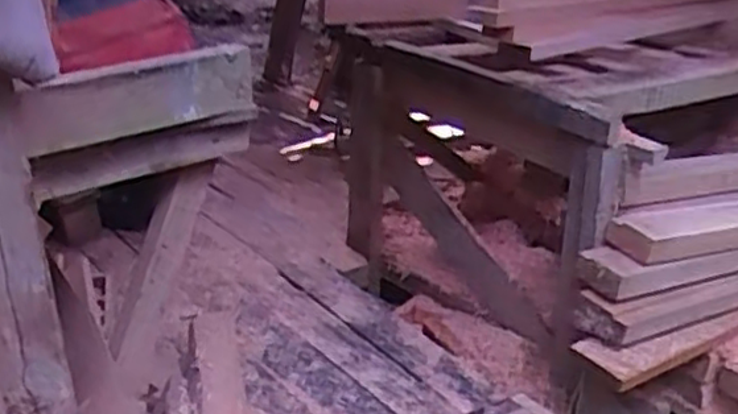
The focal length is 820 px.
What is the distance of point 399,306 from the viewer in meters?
2.125

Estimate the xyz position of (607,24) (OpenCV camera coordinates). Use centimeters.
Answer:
(53.9, -41.2, 185.8)

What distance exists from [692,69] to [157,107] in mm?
1407

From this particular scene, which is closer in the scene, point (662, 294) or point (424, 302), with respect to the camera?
point (662, 294)

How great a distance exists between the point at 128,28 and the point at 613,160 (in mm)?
892

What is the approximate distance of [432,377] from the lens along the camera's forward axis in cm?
178.2

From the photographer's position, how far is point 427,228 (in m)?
2.169

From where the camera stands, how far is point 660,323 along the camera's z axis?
4.959ft

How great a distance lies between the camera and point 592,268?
1532mm

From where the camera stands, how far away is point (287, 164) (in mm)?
2907

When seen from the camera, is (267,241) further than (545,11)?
Yes

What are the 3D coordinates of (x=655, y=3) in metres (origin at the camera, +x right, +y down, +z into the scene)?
(0.669, -0.476, 1.925)

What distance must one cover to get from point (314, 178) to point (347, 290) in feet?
2.125

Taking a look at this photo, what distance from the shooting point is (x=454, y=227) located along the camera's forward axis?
2035 millimetres

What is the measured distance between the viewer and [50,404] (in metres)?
1.008

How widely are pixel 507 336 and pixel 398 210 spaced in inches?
20.38

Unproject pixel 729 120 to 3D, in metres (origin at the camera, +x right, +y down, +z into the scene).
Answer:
(0.920, -0.221, 2.106)

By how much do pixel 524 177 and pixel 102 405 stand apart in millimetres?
1232

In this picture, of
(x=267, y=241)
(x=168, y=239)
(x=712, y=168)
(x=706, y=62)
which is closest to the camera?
(x=168, y=239)

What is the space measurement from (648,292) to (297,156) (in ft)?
5.351

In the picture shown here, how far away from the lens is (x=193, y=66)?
0.999m

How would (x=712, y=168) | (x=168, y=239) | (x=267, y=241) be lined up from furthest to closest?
(x=267, y=241) → (x=712, y=168) → (x=168, y=239)
